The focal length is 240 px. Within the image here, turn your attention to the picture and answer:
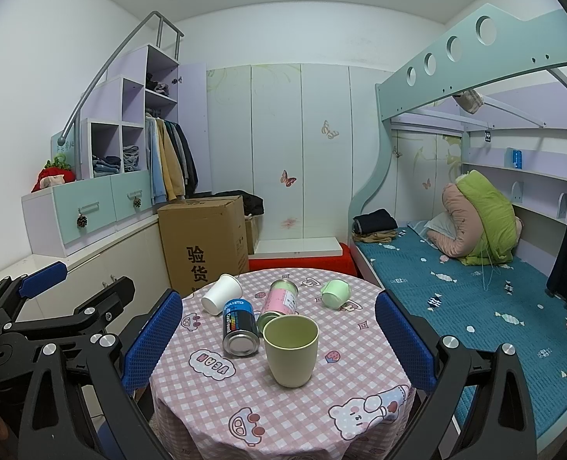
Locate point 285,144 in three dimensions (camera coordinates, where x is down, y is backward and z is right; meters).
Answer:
(-0.667, -1.791, 0.016)

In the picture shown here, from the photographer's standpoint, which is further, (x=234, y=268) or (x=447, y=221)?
(x=447, y=221)

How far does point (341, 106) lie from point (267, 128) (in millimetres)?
626

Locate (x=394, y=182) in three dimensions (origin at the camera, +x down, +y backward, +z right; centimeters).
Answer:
(-39.1, -182.6, 92.8)

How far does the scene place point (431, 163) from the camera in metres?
1.754

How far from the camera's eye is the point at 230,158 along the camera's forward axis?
1824mm

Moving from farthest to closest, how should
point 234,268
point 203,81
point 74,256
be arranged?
point 203,81, point 234,268, point 74,256

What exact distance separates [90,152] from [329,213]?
1718 millimetres

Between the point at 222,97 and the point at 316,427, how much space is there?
203.9cm

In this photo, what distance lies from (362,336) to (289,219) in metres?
1.564

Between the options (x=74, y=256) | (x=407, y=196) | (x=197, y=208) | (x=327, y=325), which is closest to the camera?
(x=327, y=325)

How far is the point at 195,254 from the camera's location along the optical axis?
1.281m

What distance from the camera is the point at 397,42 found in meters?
1.481

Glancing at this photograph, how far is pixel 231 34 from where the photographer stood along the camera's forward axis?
4.983 ft

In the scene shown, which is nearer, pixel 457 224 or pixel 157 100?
pixel 457 224

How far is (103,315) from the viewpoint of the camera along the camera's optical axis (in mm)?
98

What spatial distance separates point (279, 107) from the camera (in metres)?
1.707

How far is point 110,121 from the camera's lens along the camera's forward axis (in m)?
0.899

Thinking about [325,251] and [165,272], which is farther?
[325,251]

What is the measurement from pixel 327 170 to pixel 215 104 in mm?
1061

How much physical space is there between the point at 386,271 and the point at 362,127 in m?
1.156

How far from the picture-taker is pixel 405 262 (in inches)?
52.15

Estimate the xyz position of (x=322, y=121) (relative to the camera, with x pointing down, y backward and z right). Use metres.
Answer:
(-0.848, -1.729, 0.308)
